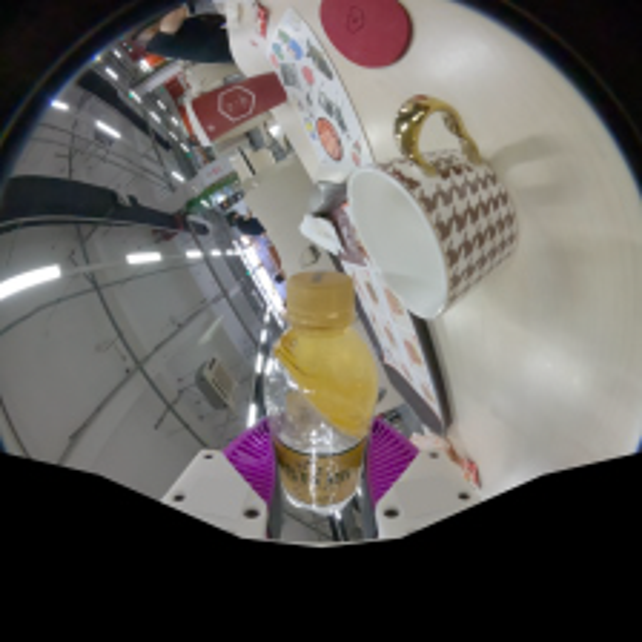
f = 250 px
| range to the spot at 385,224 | 0.12 meters. |
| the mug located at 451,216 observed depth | 0.07 meters. |
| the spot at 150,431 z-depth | 2.69 meters. |
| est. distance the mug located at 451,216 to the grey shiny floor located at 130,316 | 4.69 meters. |
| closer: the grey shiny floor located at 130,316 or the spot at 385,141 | The spot at 385,141. |
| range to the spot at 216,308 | 6.71 meters. |
